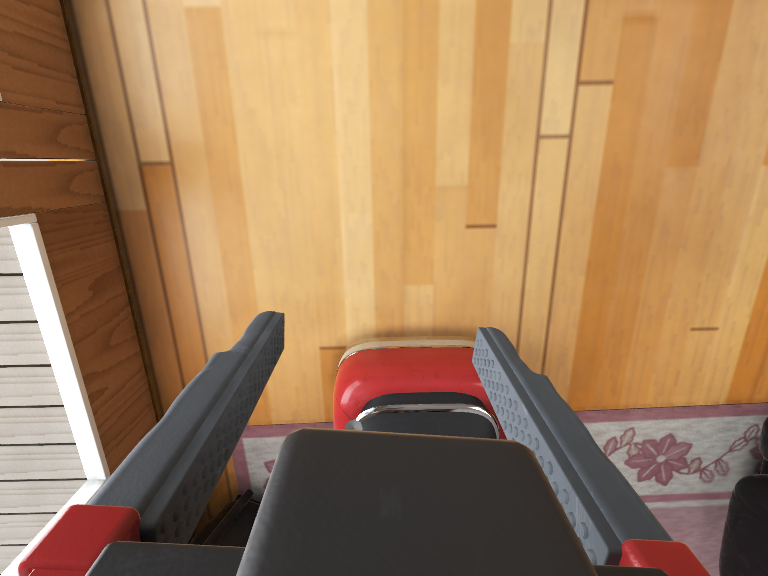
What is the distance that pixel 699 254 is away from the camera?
106.7 cm

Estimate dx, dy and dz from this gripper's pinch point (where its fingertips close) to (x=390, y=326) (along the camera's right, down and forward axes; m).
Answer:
(0.020, 0.089, 0.956)

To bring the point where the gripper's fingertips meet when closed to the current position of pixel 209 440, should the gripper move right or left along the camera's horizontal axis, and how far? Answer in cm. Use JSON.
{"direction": "left", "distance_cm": 3.9}

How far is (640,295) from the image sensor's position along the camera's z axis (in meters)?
1.102

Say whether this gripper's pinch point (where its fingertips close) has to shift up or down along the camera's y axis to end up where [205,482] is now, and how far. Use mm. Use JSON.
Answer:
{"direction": "down", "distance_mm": 24}

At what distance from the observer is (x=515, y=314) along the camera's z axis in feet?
3.660

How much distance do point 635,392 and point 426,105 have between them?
104.3 cm

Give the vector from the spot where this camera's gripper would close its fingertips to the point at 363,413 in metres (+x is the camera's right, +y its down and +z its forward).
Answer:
(-0.046, 0.268, 0.734)

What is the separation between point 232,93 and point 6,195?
0.495 meters

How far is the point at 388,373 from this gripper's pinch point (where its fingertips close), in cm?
79.3

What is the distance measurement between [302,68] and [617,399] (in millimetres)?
1284

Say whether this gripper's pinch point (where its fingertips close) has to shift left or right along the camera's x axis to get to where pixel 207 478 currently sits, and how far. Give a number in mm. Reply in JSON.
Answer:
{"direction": "left", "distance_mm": 40}

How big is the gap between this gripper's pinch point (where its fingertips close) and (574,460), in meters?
0.091

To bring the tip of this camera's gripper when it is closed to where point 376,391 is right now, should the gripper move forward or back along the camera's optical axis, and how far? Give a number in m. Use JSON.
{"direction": "forward", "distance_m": 0.753}

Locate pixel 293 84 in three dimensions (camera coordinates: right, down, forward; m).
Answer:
(-0.215, -0.484, 0.930)

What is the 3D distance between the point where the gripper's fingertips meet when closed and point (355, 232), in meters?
0.891

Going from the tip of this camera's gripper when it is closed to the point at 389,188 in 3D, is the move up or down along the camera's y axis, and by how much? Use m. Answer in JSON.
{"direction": "up", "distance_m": 0.277}

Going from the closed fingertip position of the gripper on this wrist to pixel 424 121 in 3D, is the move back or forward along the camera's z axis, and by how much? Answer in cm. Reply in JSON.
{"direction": "forward", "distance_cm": 79.0}

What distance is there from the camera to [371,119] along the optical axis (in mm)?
955

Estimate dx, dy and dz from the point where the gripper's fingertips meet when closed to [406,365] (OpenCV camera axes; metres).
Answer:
(0.057, 0.169, 0.791)
